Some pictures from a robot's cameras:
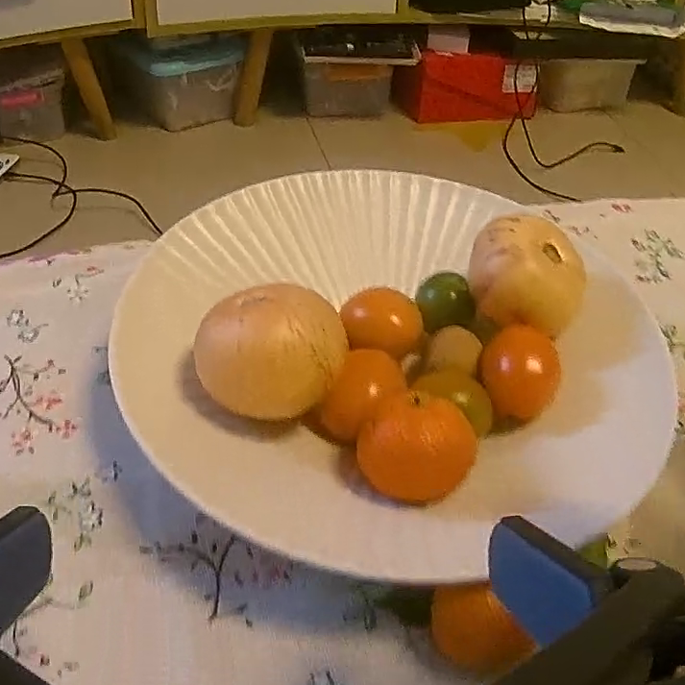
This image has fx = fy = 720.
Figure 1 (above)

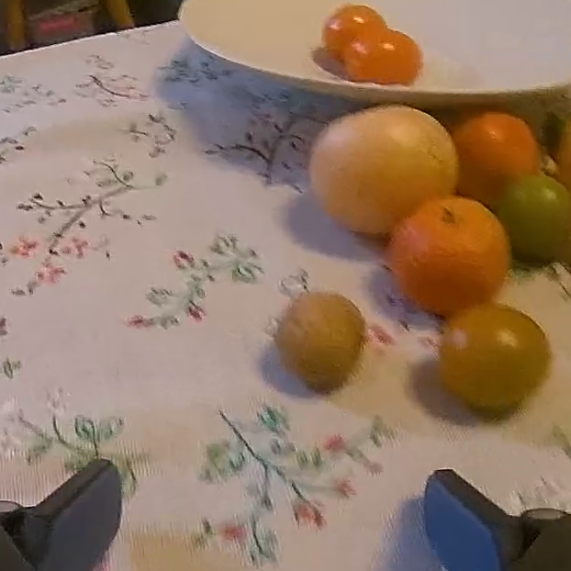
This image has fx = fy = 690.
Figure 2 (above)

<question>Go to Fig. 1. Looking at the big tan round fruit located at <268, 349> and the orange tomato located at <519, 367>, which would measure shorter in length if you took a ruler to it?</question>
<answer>orange tomato</answer>
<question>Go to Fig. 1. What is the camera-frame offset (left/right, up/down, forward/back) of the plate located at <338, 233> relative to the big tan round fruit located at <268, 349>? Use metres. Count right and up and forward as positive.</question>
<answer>+0.031, +0.053, +0.094</answer>
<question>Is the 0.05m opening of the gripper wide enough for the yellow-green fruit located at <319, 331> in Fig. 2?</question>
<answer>Yes.</answer>
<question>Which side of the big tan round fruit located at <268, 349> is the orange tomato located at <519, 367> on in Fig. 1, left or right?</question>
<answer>right</answer>
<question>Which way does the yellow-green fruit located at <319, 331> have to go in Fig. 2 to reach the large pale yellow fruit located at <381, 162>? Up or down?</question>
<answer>up</answer>
